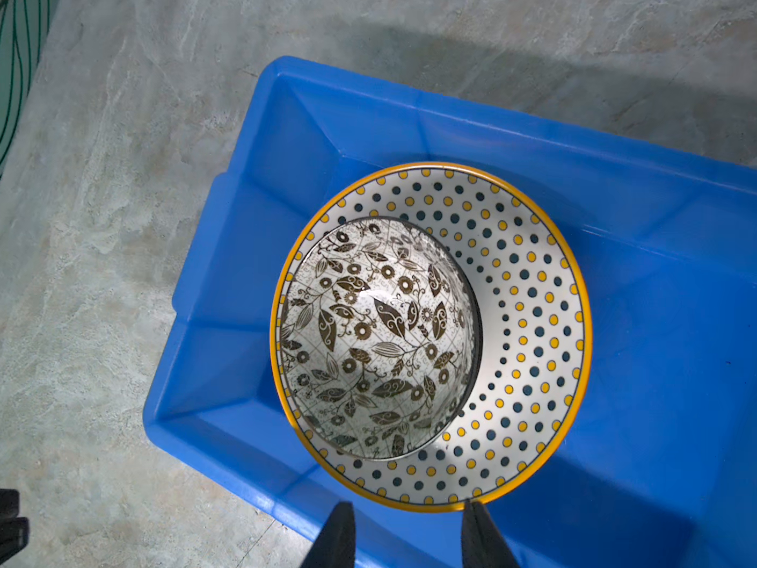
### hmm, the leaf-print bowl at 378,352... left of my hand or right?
left

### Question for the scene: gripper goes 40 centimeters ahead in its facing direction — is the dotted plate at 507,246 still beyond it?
no

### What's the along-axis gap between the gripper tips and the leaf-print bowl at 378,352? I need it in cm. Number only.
13.9

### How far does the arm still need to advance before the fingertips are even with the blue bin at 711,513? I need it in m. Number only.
0.087

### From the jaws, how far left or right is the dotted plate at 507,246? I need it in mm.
70 right

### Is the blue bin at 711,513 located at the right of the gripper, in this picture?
yes

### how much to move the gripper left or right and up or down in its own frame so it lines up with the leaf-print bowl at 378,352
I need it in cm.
1.5 left, then 3.9 down

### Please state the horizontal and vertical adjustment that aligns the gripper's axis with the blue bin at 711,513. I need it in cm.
19.3 right, then 11.9 down

